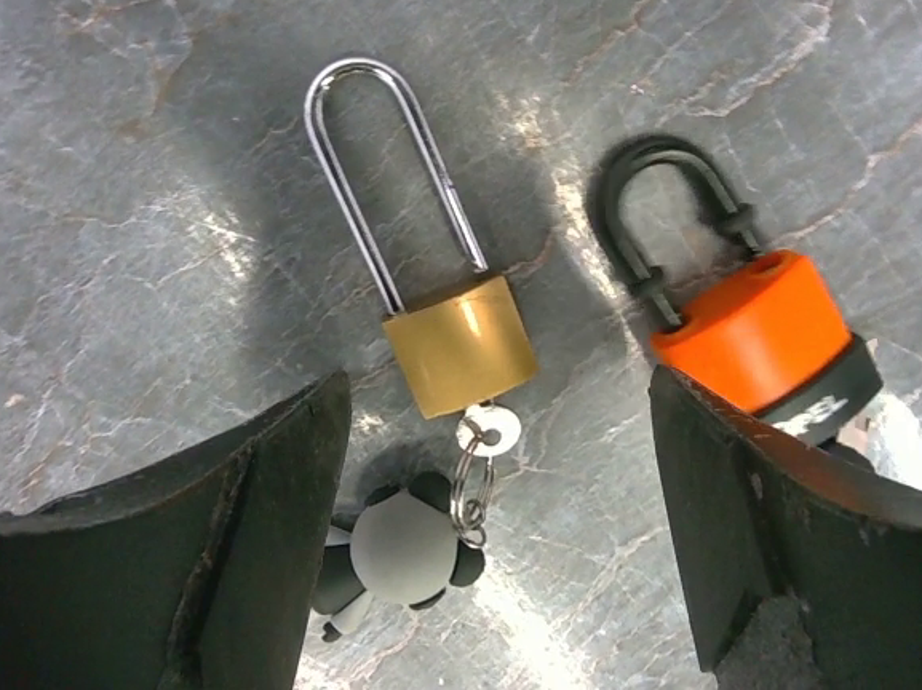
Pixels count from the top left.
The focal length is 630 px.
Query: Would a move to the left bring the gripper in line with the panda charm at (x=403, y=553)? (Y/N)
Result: Y
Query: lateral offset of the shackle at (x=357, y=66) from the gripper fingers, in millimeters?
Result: Left 29 mm
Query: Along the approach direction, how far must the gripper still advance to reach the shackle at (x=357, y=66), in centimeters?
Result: Roughly 4.0 cm
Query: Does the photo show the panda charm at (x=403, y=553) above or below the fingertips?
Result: Below
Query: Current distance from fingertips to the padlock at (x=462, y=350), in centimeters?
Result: Roughly 1.4 cm
